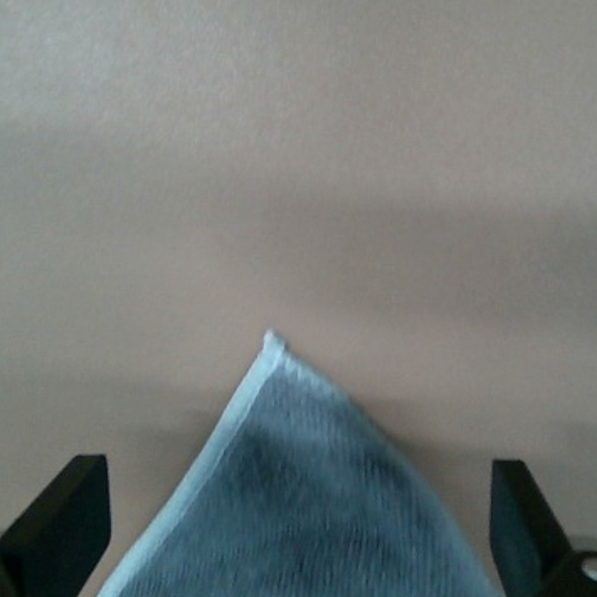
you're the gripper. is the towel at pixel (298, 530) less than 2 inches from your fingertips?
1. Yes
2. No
1
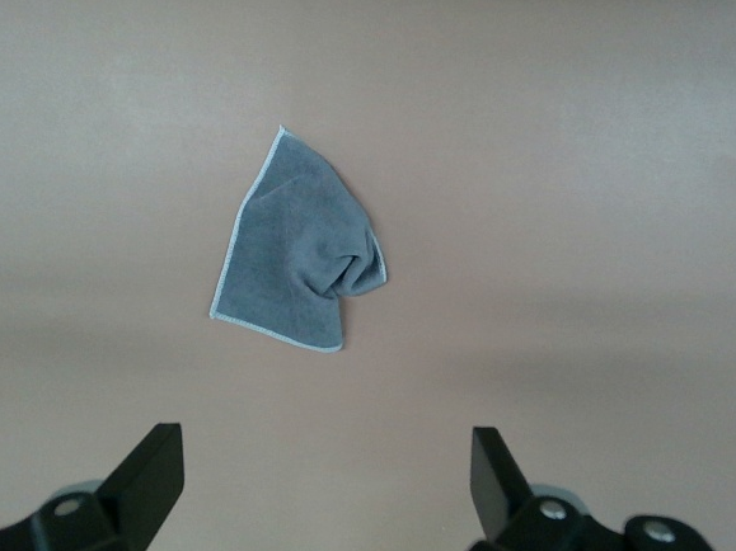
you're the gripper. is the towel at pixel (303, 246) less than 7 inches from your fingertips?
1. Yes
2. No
2
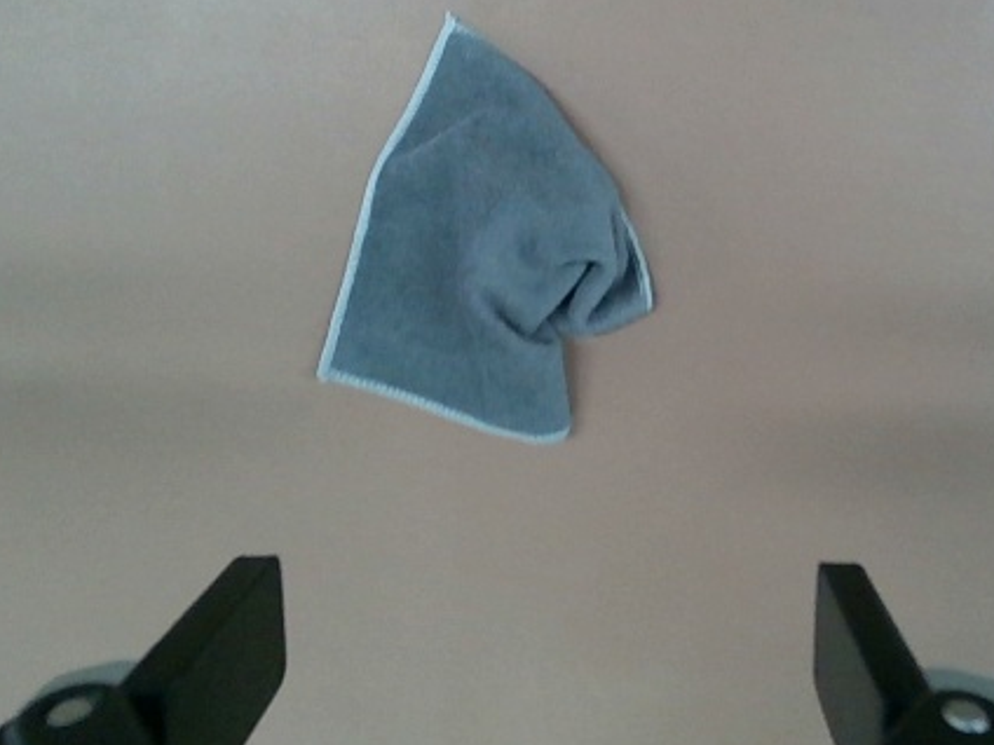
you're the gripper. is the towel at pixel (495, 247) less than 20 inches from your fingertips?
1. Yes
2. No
1
